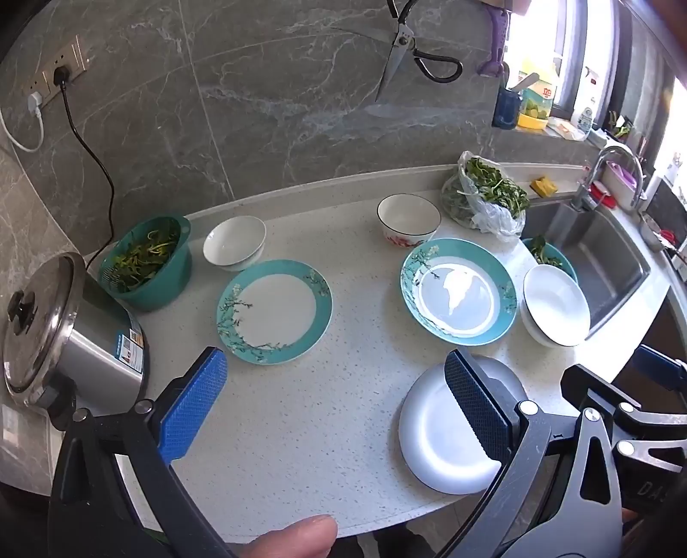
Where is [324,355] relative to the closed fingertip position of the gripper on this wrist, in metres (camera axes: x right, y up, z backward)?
(-0.022, -0.062, -0.236)

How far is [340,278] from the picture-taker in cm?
44.0

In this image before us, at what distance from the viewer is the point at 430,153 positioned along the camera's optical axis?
20.69 inches

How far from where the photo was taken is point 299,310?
0.400 m

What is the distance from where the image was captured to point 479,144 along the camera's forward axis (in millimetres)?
540

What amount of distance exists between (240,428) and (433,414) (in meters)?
0.260

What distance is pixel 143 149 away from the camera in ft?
1.063

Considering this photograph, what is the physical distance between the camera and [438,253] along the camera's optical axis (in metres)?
0.441

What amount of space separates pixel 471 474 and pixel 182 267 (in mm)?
567

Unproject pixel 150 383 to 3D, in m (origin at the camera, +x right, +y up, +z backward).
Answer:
(-0.320, -0.161, -0.334)

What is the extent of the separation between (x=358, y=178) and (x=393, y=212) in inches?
4.10

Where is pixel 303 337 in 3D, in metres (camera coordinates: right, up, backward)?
(-0.052, -0.070, -0.368)

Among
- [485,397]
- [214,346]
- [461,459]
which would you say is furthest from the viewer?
[214,346]

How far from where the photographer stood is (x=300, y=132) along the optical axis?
416 millimetres

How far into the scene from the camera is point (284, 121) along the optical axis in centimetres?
38.9

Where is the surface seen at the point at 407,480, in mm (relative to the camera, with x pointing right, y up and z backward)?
(86, -245, -258)

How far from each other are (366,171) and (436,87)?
25.3 cm

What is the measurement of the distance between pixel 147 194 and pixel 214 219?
0.533 feet

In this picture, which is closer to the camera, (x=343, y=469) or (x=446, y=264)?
(x=343, y=469)

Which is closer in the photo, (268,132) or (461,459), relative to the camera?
(461,459)

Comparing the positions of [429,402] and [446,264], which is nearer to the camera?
[429,402]

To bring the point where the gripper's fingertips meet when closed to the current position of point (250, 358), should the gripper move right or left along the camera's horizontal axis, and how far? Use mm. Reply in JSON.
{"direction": "left", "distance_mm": 129}

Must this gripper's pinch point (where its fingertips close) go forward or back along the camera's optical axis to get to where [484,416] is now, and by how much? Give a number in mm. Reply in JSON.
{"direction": "back", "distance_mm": 64}

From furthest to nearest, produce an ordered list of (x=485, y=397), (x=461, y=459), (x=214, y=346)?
(x=214, y=346)
(x=461, y=459)
(x=485, y=397)

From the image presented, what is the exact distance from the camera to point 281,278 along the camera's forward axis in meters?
0.440

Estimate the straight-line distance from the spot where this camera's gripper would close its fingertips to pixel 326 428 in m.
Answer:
0.230

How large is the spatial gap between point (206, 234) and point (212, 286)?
140mm
